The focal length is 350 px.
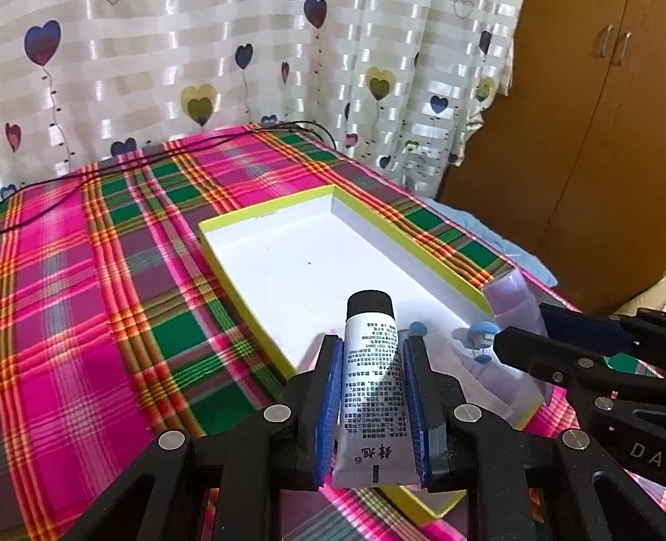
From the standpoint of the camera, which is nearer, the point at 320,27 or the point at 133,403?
the point at 133,403

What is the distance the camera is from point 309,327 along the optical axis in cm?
26.2

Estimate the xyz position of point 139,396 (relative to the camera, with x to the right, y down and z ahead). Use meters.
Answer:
(-0.133, 0.085, 0.203)

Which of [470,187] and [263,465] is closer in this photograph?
[263,465]

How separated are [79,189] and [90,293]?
22.1 cm

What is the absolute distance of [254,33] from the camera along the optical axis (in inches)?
19.66

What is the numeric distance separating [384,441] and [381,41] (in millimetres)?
765

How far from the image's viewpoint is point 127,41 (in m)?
0.376

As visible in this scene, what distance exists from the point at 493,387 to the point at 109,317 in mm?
299

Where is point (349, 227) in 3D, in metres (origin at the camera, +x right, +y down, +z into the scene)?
(0.017, -0.044, 0.364)

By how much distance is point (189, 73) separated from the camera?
0.476m

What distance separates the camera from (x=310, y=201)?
0.357 metres

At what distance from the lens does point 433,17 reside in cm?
64.5

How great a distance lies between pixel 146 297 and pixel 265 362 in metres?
0.121

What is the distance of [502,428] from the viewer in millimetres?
70

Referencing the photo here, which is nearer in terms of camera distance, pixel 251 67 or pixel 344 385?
pixel 344 385

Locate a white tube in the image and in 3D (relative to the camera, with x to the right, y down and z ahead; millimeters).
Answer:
(371, 382), at (12, 36, 108)

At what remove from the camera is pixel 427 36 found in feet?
2.223
